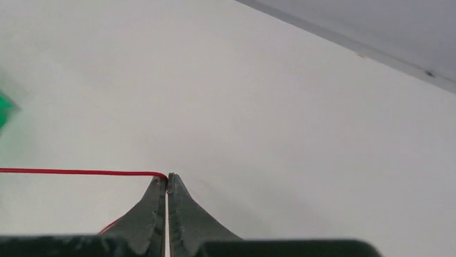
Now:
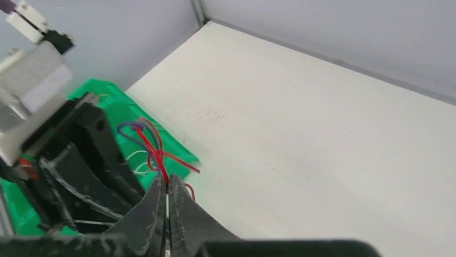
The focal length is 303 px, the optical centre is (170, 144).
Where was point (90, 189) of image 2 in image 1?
out of view
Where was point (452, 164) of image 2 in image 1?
[269, 87]
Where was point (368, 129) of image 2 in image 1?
[198, 52]
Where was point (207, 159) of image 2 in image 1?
[28, 102]
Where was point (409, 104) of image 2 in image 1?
[240, 20]
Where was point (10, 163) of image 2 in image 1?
moved
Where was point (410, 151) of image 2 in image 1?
[234, 75]
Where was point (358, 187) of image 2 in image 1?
[181, 120]
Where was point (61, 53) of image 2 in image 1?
moved
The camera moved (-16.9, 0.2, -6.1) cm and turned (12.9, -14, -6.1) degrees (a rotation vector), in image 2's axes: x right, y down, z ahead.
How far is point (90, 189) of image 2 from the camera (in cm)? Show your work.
In image 1: out of view, so can't triangulate
Depth ≈ 20.8 cm
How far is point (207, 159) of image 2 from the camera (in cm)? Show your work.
In image 1: (28, 102)
Lens distortion: small
Corrected for the turn = (28, 102) rotated by (-12.9, 14, 6.1) degrees = (113, 161)
Shift in x = 113 − 207 = -94 px
Pixels from centre = 113 − 170 = -57 px
Depth = (focal length × move right − pixels from centre × move ahead) ÷ shift = (303 × (-16.9) − (-57) × (-6.1)) ÷ (-94) = (-5120.7 − 347.7) ÷ (-94) = -5468.4 ÷ (-94) = 58.2 cm
